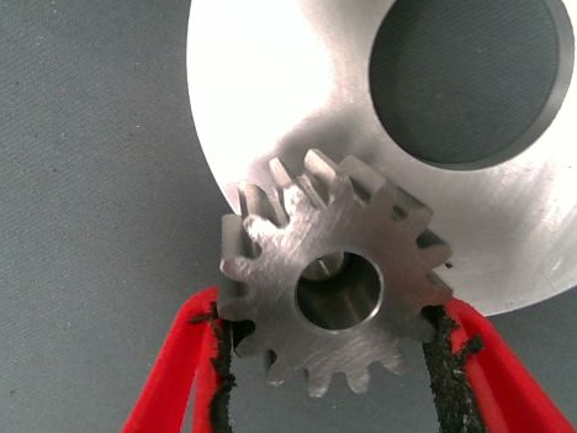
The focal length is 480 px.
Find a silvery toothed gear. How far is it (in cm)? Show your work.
Location: (337, 237)
Edge pixels: (267, 363), (391, 183)
Size in pixels = sqrt((391 - 267)**2 + (363 - 183)**2) = 219 px
True size ~ 3.9 cm
Distance from the camera = focal length * true size / size in pixels = 480 * 3.9 / 219 = 8.5 cm
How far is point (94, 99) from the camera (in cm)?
11.8
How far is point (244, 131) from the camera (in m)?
0.11
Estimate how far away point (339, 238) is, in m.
0.08
